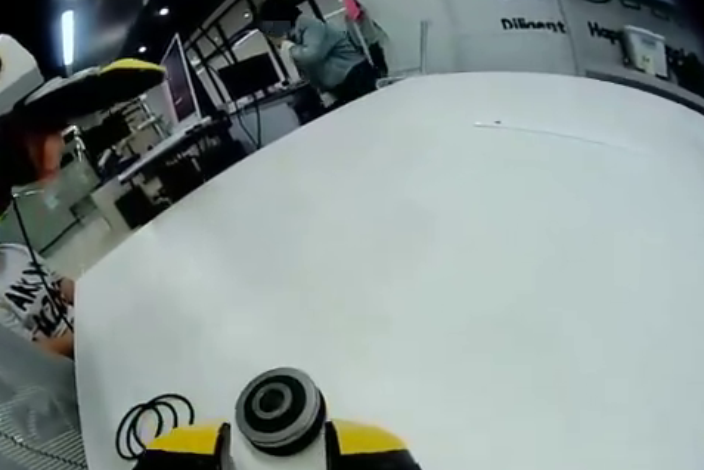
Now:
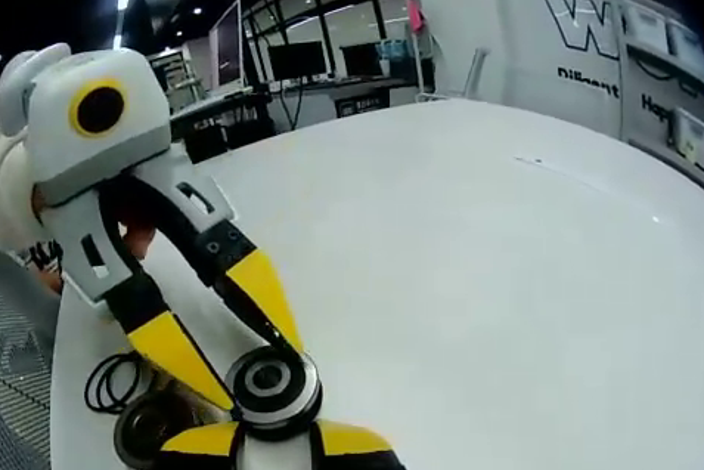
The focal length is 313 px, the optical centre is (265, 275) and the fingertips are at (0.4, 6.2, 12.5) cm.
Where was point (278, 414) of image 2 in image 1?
[284, 432]
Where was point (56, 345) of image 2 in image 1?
[80, 404]
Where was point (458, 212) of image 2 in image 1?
[427, 196]
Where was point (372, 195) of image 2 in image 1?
[343, 200]
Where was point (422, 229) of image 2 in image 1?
[395, 223]
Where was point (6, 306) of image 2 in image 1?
[22, 379]
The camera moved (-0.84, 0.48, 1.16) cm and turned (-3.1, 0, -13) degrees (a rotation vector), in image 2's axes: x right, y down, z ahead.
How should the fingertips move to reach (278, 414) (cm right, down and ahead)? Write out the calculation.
Match in image 1: (284, 432)
Lens distortion: too large to triangulate
Depth ≈ 11.3 cm
Right of the camera ≈ 0.5 cm
Down from the camera ≈ 5.4 cm
From the fingertips = (right, down, depth) - fingertips = (0.5, 5.4, 11.3) - (0.4, 6.2, 12.5) = (0.1, -0.8, -1.2) cm
Between the fingers? yes
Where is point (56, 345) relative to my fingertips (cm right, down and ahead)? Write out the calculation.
Match in image 1: (80, 404)
Lens distortion: too large to triangulate
Depth ≈ 20.9 cm
Right of the camera ≈ -16.9 cm
Down from the camera ≈ 5.6 cm
From the fingertips = (right, down, depth) - fingertips = (-16.9, 5.6, 20.9) - (0.4, 6.2, 12.5) = (-17.3, -0.6, 8.4) cm
Between the fingers? no
